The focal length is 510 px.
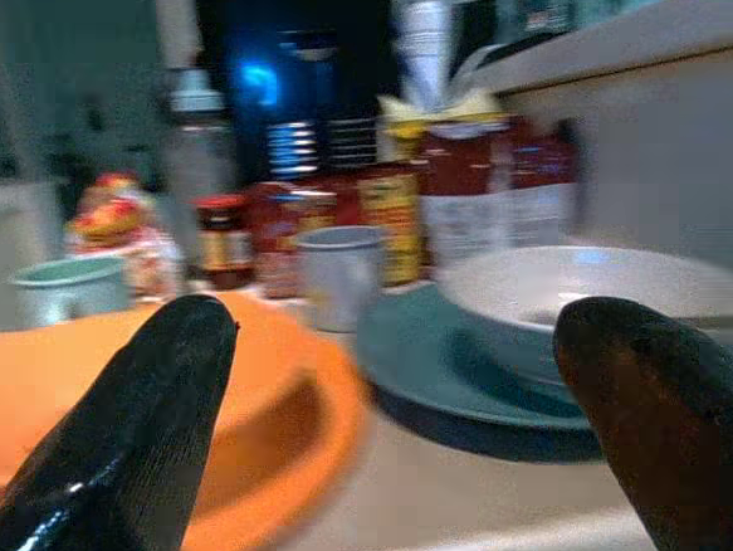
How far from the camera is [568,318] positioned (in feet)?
0.313

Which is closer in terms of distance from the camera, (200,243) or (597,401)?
(597,401)

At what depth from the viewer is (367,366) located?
29.7 centimetres

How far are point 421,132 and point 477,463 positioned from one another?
37.6cm

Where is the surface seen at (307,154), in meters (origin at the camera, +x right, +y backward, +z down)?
(-0.081, -0.692, -0.165)

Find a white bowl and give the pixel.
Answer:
(582, 292)

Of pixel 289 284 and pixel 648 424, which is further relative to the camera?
pixel 289 284

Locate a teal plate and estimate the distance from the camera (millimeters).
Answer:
[457, 374], 326 millimeters

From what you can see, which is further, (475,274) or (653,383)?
(475,274)

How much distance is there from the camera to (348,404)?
0.282m

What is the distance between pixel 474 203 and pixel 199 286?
32.8 centimetres

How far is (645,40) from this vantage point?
367 mm

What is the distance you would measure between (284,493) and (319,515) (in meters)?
0.018

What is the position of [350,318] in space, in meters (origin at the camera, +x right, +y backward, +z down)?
(-0.014, -0.414, 0.035)

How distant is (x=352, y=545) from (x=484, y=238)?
0.360 meters

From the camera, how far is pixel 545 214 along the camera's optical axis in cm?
51.0

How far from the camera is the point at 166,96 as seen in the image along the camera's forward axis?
580 mm

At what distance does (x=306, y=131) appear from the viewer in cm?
68.3

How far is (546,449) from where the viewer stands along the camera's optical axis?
0.249m
